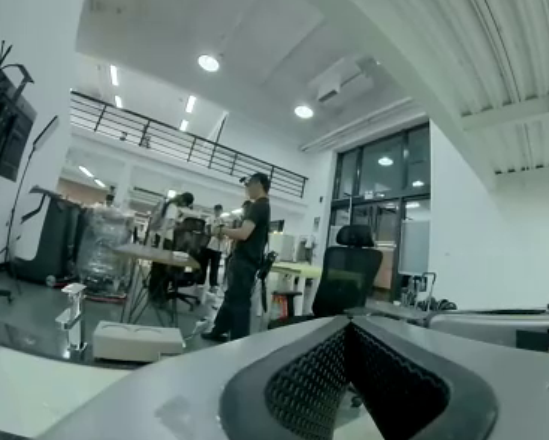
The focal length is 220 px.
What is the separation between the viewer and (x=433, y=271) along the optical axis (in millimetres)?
3380

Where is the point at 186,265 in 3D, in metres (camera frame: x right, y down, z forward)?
(-0.626, 0.317, 1.631)

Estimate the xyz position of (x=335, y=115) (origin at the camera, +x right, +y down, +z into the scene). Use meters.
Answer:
(1.727, -3.180, 6.280)

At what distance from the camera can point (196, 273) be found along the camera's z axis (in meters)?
2.96

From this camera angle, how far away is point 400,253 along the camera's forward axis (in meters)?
4.49

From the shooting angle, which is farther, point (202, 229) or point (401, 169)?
point (401, 169)

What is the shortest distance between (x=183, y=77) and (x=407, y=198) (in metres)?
6.84

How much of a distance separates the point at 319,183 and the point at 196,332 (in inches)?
218.68

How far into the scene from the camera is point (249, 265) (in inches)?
78.24

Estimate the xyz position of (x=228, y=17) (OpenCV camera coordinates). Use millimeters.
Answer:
(-1349, -4413, 4152)

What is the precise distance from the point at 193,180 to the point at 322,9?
5238 millimetres

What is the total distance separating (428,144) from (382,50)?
422.5cm

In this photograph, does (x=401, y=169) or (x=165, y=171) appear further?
(x=165, y=171)

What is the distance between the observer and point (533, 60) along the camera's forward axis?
2.444ft

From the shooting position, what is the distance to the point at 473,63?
1.11 meters

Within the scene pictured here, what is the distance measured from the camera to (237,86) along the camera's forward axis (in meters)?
6.35

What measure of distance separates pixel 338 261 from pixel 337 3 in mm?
1766

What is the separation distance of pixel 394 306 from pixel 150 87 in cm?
888.1

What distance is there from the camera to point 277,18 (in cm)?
395.1

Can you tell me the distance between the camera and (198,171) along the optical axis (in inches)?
227.15

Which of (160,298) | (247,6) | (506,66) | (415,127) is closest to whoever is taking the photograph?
(506,66)

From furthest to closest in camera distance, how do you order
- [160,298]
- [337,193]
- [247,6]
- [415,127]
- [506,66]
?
[337,193] > [415,127] > [247,6] > [160,298] > [506,66]
